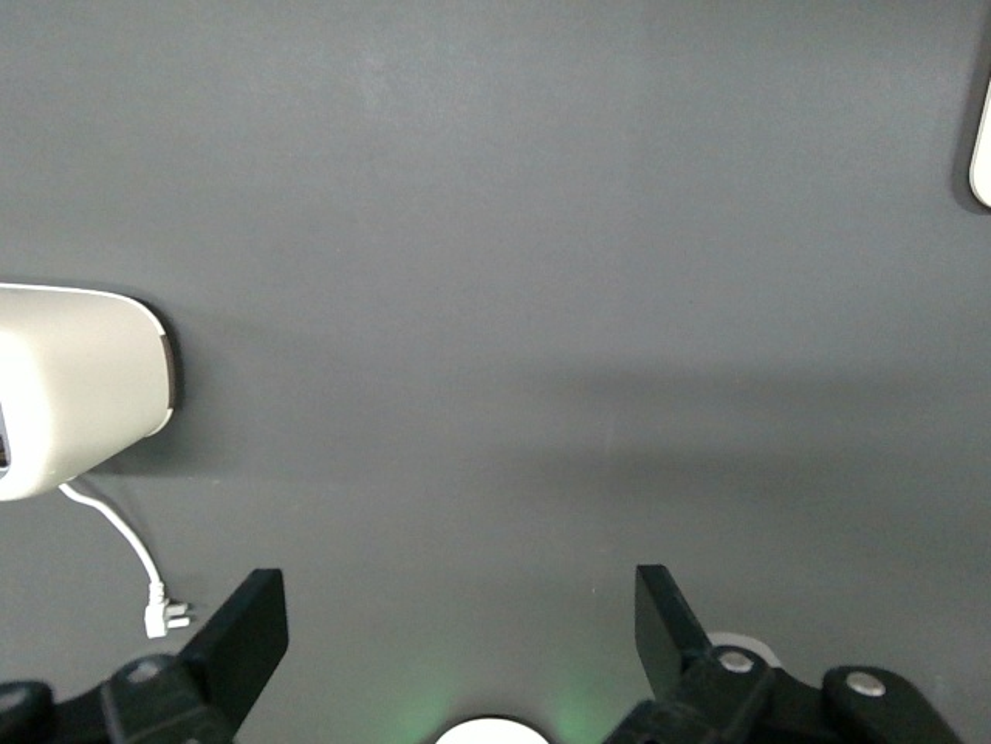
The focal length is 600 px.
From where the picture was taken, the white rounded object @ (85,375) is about forty-four centimetres away.
